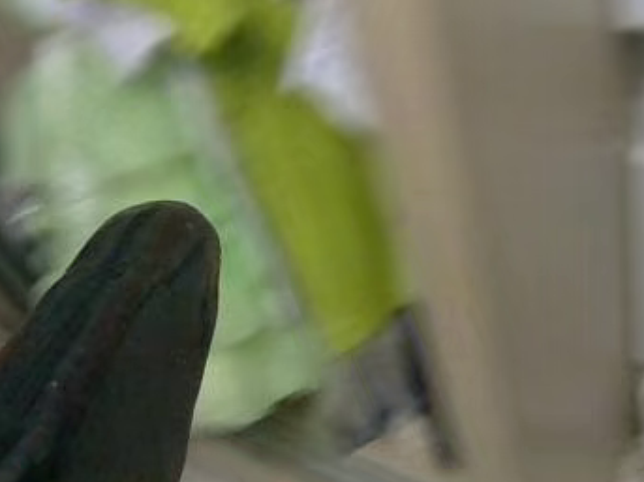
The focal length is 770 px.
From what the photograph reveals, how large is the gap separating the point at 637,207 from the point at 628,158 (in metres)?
0.064

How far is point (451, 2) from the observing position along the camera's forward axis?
34.3cm

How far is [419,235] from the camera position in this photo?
1.358 feet

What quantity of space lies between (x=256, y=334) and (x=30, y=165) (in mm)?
287

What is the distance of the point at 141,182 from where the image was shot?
66.5 centimetres

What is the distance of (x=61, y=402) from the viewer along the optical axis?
0.212 feet

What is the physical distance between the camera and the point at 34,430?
6.2 centimetres

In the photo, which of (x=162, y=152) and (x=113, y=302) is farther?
(x=162, y=152)

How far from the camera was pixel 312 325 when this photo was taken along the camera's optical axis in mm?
752

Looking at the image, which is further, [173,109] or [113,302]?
[173,109]

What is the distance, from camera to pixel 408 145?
37.1cm

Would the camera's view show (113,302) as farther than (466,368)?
No

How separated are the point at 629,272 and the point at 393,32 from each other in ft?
1.566

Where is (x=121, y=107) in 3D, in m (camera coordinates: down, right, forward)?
(-0.109, -0.162, 0.638)

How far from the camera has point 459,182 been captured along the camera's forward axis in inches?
15.23

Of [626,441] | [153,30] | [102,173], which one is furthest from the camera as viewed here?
[626,441]

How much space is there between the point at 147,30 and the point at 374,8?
0.297 meters

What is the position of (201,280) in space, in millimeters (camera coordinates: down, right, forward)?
(5, -15, 97)

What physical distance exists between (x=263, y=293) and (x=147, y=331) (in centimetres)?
64.7

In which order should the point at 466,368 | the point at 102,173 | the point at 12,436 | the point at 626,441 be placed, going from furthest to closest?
the point at 626,441 > the point at 102,173 > the point at 466,368 > the point at 12,436

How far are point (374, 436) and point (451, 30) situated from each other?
2.092 ft

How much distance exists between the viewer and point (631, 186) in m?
0.646

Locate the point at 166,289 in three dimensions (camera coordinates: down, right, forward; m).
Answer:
(0.005, -0.016, 0.083)
